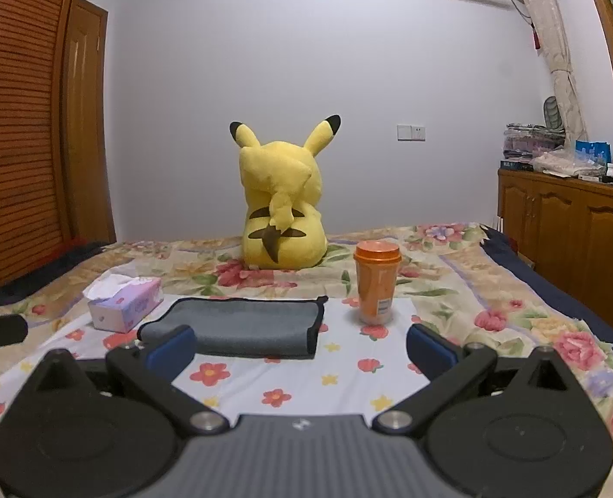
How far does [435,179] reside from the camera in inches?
71.39

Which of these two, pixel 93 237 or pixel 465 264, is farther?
pixel 93 237

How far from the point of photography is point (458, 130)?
1710 mm

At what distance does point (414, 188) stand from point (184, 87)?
1567 mm

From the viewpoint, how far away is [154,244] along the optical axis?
45.27 inches

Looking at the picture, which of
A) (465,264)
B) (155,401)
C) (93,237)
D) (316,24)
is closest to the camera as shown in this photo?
(155,401)

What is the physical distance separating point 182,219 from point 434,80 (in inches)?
71.45

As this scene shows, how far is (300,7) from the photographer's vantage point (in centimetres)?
156.2

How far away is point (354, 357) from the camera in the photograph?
18.08 inches

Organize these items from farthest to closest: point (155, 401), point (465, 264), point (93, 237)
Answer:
point (93, 237) → point (465, 264) → point (155, 401)

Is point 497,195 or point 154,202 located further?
point 154,202

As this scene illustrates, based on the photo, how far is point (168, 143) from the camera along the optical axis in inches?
72.37

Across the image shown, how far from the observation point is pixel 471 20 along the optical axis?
4.882 feet

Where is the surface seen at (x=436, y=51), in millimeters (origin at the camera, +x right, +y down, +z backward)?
(805, -1222, -1586)

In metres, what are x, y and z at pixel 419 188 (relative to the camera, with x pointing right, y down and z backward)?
(0.687, -0.371, -1.837)

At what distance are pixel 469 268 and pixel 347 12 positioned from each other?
66.35 inches

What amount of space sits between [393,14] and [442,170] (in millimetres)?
1054

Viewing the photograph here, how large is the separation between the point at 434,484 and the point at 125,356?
0.270 ft

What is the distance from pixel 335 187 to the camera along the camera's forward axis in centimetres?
186.9

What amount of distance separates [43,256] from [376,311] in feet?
3.482

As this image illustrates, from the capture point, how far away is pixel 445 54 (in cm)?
158.6

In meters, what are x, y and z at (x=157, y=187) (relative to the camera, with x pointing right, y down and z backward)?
(-0.979, -0.408, -1.919)
